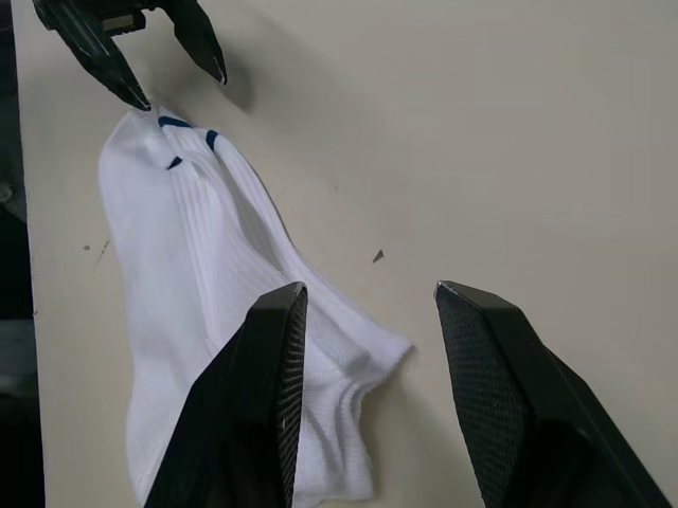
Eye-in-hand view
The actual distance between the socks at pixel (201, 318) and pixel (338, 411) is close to 0.074 metres.
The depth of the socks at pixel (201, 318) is 0.180 metres.
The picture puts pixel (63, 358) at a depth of 0.192 metres.
